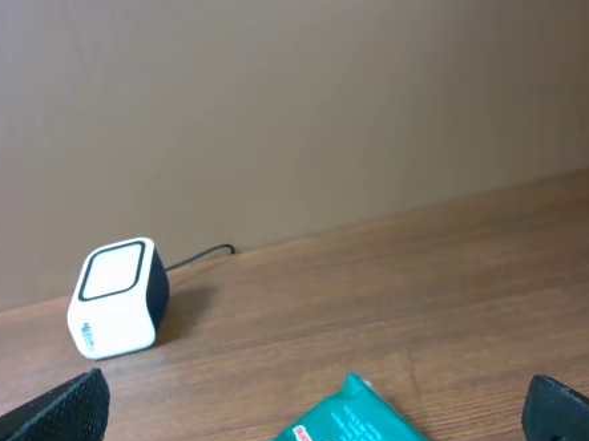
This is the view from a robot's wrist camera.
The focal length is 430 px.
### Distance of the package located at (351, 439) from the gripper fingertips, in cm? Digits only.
19.8

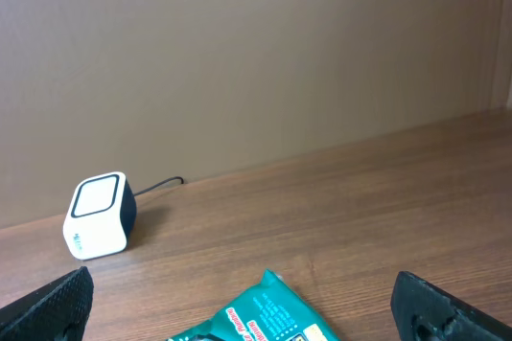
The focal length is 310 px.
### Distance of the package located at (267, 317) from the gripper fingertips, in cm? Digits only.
19.8

